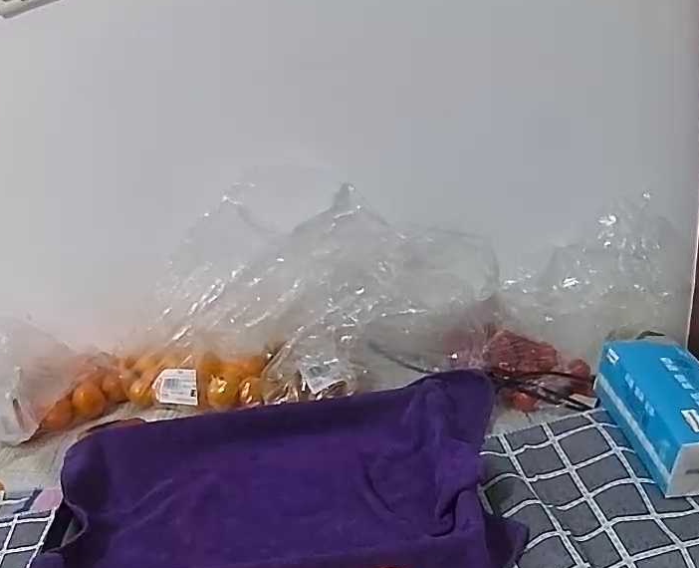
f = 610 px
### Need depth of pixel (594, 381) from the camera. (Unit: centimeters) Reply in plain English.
The range from the camera to pixel (594, 381) is 53.6 cm.

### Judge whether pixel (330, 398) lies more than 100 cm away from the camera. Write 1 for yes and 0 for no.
0

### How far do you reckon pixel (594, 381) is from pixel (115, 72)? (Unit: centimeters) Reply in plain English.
The direct distance between pixel (594, 381) and pixel (115, 72) works out to 60.6 cm.

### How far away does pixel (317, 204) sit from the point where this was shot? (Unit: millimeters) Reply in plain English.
Pixel (317, 204) appears at a camera distance of 685 mm.

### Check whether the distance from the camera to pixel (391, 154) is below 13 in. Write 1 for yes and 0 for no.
0

